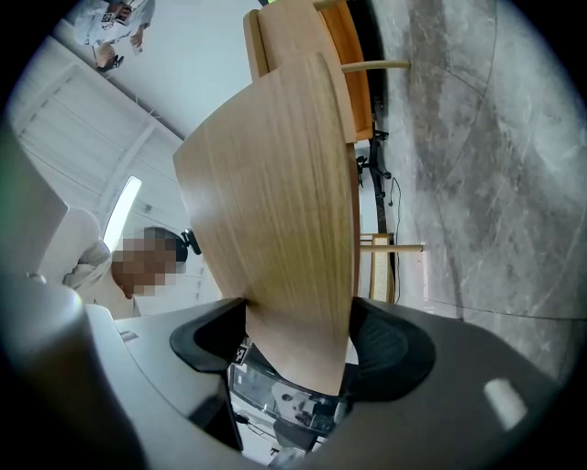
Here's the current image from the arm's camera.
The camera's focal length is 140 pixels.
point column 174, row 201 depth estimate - 6.1 feet
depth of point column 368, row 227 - 4.9 feet
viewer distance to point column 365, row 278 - 4.3 feet
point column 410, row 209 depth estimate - 2.6 feet
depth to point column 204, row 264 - 7.8 feet
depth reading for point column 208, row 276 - 7.4 feet
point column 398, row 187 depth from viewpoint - 3.2 feet
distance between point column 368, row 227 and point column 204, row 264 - 9.2 feet
